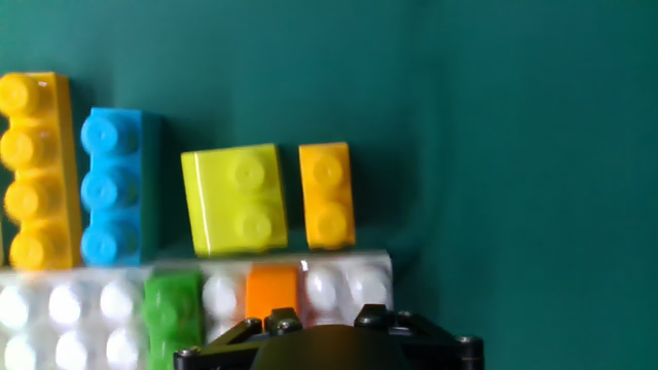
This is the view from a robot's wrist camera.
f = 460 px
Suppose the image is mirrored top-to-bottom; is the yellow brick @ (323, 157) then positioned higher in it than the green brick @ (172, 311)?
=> No.
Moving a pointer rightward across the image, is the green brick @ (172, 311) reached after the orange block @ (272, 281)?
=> No.
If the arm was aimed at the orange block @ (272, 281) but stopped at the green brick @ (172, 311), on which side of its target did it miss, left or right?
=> Left.
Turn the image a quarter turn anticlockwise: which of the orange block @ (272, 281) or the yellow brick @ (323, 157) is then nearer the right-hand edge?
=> The orange block.
